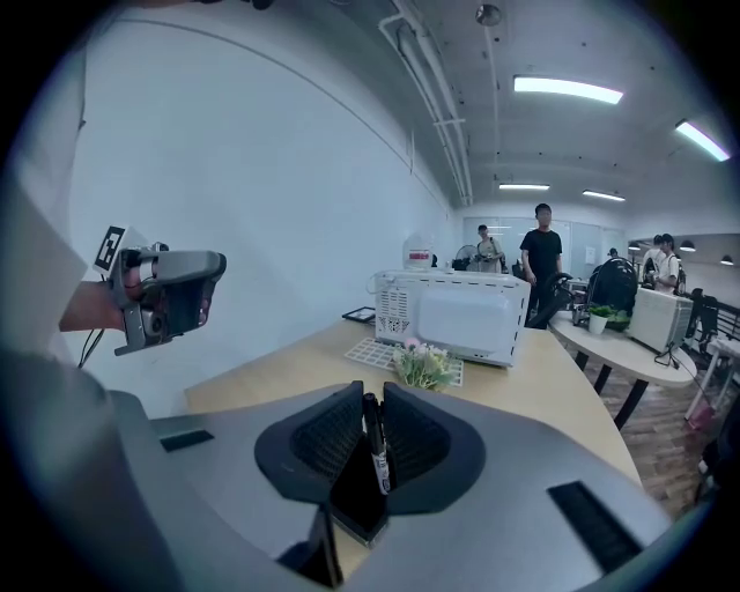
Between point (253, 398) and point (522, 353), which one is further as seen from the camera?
point (522, 353)

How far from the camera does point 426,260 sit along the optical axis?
1.773 meters

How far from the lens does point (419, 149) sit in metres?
2.063

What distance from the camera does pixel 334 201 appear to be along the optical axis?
950 mm

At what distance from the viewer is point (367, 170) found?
3.820ft

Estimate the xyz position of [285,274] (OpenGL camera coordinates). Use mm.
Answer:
(-399, 100, -751)

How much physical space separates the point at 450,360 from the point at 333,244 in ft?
2.771

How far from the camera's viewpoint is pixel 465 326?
1.432 ft

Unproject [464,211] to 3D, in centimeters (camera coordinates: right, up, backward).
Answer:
(289.4, 268.8, -481.3)

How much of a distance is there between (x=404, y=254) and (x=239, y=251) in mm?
1579

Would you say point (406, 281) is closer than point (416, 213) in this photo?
Yes

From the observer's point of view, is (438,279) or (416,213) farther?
(416,213)

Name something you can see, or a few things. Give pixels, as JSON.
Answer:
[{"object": "pen holder", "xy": [356, 501]}]

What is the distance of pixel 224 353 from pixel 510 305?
37.55 inches

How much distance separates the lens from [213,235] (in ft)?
1.547

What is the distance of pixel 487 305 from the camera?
402 mm

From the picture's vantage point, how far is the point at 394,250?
5.533ft

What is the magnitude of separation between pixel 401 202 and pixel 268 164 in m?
1.437
